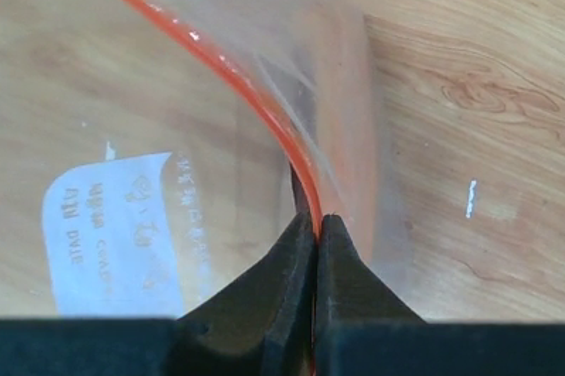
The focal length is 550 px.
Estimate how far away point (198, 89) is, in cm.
38.8
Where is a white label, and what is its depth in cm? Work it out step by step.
Pixel: (112, 259)
Edges: (45, 245), (170, 234)
Size in pixels = sqrt((170 - 45)**2 + (245 - 234)**2) = 125 px
Physical size ~ 8.6 cm
Depth = focal length * physical size / size in pixels = 550 * 8.6 / 125 = 37.8 cm
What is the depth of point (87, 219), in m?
0.377
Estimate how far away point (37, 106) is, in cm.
38.9
